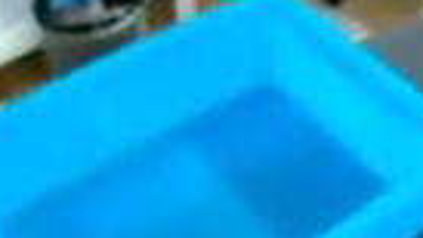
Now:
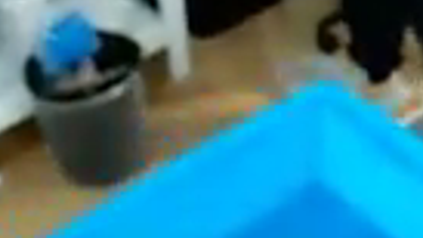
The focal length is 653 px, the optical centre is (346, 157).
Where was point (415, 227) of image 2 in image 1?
[348, 125]
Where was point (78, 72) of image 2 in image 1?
[85, 7]
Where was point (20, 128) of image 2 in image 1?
[27, 59]
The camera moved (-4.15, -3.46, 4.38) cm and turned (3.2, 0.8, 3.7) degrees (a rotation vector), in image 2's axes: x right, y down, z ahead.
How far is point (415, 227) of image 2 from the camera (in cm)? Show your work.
In image 1: (348, 125)
Lens distortion: small
With the camera's turn undone = (348, 125) rotated by (-3.2, -0.8, -3.7) degrees = (338, 162)
Shift in x = 338 − 415 = -77 px
Pixels from centre = 338 − 346 = -8 px
Depth = (focal length × move right − pixels from centre × move ahead) ÷ shift = (653 × (-4.15) − (-8) × 4.38) ÷ (-77) = (-2709.95 − (-35.04)) ÷ (-77) = -2674.91 ÷ (-77) = 34.7 cm
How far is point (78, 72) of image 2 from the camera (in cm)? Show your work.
In image 1: (85, 7)
Lens distortion: too large to triangulate
Depth ≈ 123.5 cm
